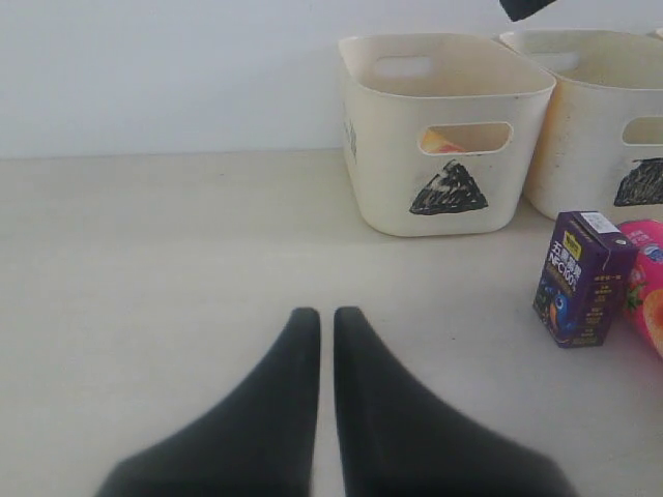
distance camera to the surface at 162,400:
340 millimeters
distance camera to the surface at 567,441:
311 millimeters
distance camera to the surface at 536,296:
399 millimeters
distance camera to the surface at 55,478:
294 millimeters
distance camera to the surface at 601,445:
308 millimeters
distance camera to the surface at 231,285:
443 millimeters
